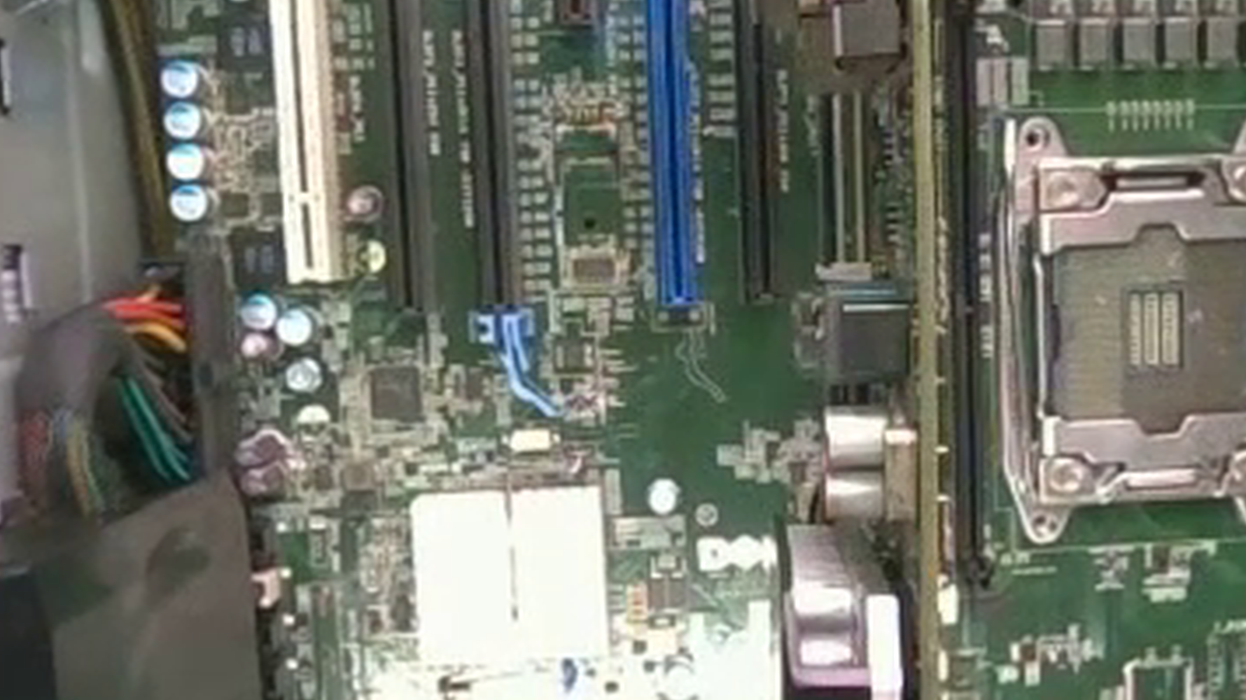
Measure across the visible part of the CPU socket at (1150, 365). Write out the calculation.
Physical span ~ 8.2 cm
Edge pixels: (1146, 160), (1153, 500)
Span in the image = sqrt((1153 - 1146)**2 + (500 - 160)**2) = 340 px
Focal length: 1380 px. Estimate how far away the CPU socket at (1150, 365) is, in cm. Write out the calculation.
Distance = focal length * physical span / span in the image = 1380 * 8.2 / 340 = 33.3 cm
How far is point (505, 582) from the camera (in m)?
0.33
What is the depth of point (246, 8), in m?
0.31
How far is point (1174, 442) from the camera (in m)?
0.34
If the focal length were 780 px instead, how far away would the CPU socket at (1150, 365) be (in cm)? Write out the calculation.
Distance = focal length * physical span / span in the image = 780 * 8.2 / 340 = 18.8 cm
